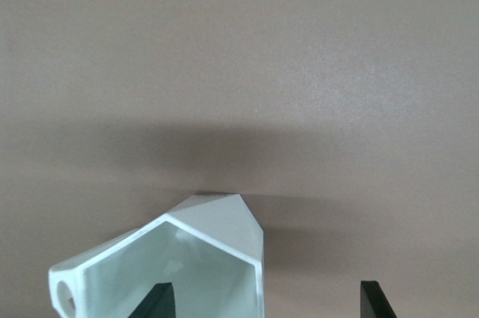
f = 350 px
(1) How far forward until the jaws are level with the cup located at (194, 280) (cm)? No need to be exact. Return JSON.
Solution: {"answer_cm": 7}
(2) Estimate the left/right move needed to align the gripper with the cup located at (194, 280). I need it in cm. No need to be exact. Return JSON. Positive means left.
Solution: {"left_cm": 5}
